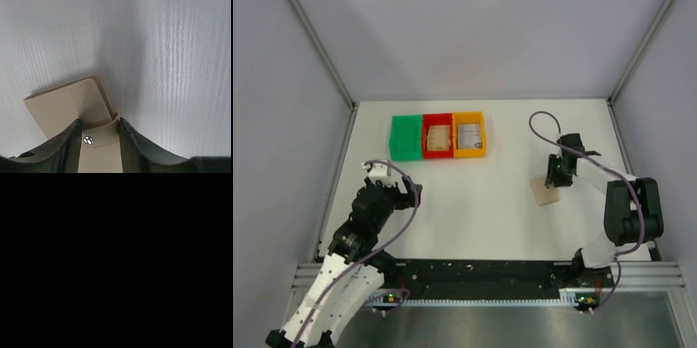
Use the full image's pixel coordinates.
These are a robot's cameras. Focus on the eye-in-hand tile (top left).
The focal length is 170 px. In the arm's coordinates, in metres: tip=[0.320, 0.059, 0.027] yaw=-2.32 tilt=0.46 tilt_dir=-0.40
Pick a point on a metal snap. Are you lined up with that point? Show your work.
Metal snap: at (88, 140)
Going straight down, the gripper lands at: (100, 123)
Offset right in the image: about -0.011 m
Offset up in the image: about -0.018 m
Image right, in the arm's axes = (cos(yaw), sin(yaw)) = (cos(-2.32), sin(-2.32)) = (-0.681, -0.732)
Image up, in the arm's axes = (-sin(yaw), cos(yaw)) = (0.732, -0.681)
Move = offset right * image right + offset up * image up = -0.011 * (-0.681, -0.732) + (-0.018) * (0.732, -0.681) = (-0.006, 0.020) m
New position = tip + move = (0.320, 0.059) + (-0.006, 0.020) = (0.314, 0.079) m
Length of the move = sqrt((-0.006)^2 + 0.020^2) = 0.021 m
Lined up (within 0.02 m)? 0.021 >= 0.02, so no
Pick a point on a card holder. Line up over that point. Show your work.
Card holder: at (71, 107)
Going straight down, the gripper lands at: (100, 123)
Offset right in the image: about -0.027 m
Offset up in the image: about 0.013 m
Image right, in the arm's axes = (cos(yaw), sin(yaw)) = (cos(-2.32), sin(-2.32)) = (-0.681, -0.732)
Image up, in the arm's axes = (-sin(yaw), cos(yaw)) = (0.732, -0.681)
Move = offset right * image right + offset up * image up = -0.027 * (-0.681, -0.732) + 0.013 * (0.732, -0.681) = (0.028, 0.011) m
New position = tip + move = (0.320, 0.059) + (0.028, 0.011) = (0.348, 0.070) m
Length of the move = sqrt(0.028^2 + 0.011^2) = 0.030 m
Lined up before moving (within 0.02 m)? 0.030 >= 0.02, so no
